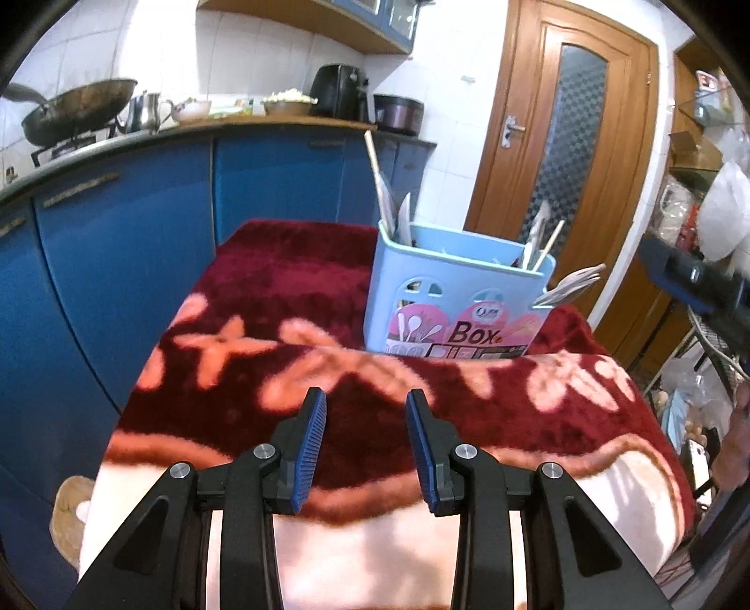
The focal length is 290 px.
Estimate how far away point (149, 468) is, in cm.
13.5
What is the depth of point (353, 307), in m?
0.324
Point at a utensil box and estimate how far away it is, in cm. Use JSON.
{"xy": [449, 295], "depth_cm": 23.1}
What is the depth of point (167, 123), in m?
0.549
